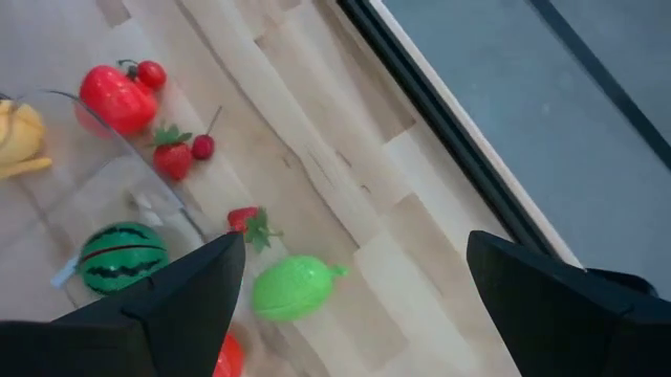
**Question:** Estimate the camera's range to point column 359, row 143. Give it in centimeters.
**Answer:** about 33.4 centimeters

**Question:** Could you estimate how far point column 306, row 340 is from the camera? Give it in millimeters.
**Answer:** about 302 millimeters

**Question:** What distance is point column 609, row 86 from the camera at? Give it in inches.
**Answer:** about 52.6 inches

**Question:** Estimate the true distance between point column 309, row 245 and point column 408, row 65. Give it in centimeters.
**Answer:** about 19.9 centimeters

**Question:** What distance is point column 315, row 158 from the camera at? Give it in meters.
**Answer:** about 0.329 meters

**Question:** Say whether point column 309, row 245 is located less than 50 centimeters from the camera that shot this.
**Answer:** yes

